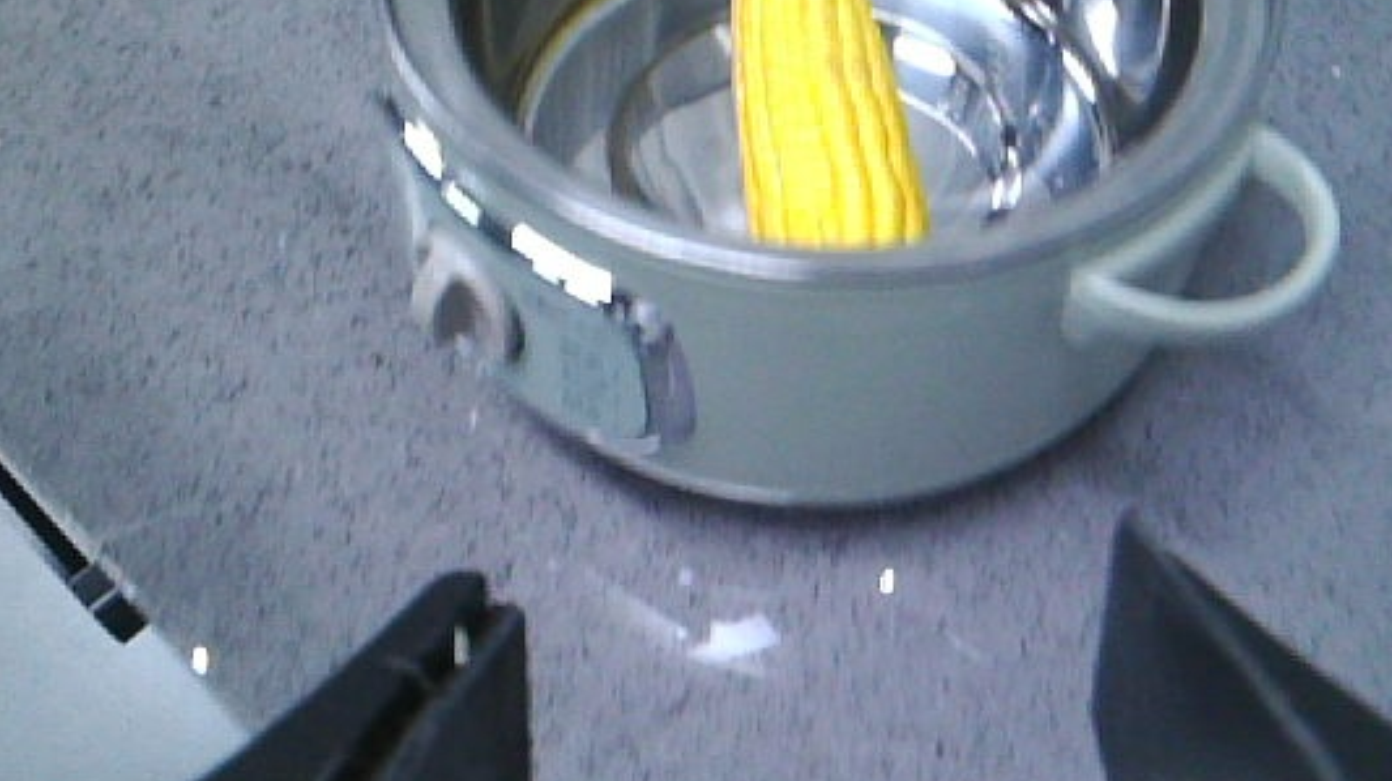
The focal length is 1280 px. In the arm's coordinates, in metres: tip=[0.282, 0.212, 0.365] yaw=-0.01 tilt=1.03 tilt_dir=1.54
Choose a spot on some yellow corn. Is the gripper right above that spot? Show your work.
Yellow corn: at (816, 74)
Spot straight below the gripper: below the picture
Gap right in the picture ≈ 0.009 m
Gap up in the picture ≈ 0.236 m
Picture right, in the arm's axes = (cos(yaw), sin(yaw)) = (cos(-0.01), sin(-0.01)) = (1.000, -0.010)
Picture up, in the arm's axes = (-sin(yaw), cos(yaw)) = (0.010, 1.000)
Move = gap right × picture right + gap up × picture up = 0.009 × (1.000, -0.010) + 0.236 × (0.010, 1.000) = (0.011, 0.236) m
Goal = tip + move = (0.282, 0.212) + (0.011, 0.236) = (0.293, 0.448) m
Distance to move = √(0.011² + 0.236²) = 0.236 m
Lined up (within 0.02 m)? 0.236 ≥ 0.02, so no
